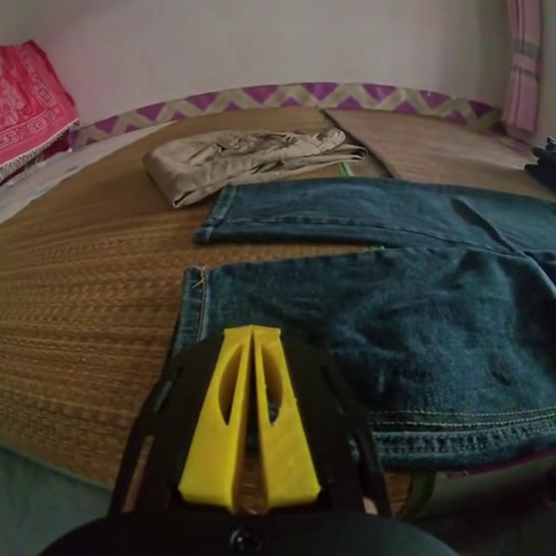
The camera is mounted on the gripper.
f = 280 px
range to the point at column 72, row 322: 0.26 metres
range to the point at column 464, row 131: 1.37 metres
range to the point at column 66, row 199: 0.68 metres
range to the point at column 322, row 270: 0.29 metres
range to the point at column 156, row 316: 0.26 metres
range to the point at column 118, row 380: 0.20 metres
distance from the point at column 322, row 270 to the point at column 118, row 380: 0.22 metres
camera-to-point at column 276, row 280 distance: 0.28 metres
